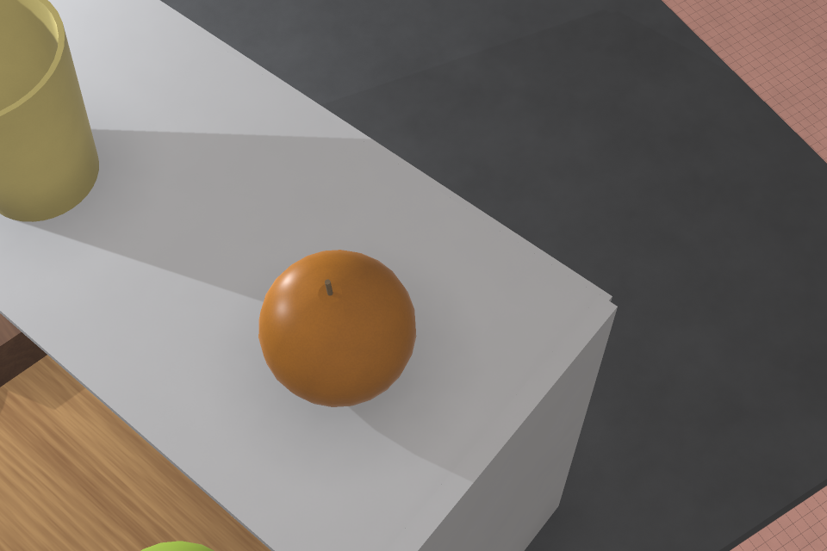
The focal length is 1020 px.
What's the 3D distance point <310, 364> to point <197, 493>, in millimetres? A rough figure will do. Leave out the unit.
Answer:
237
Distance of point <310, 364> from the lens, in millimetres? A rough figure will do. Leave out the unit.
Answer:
442
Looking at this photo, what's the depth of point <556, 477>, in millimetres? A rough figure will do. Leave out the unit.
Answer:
698
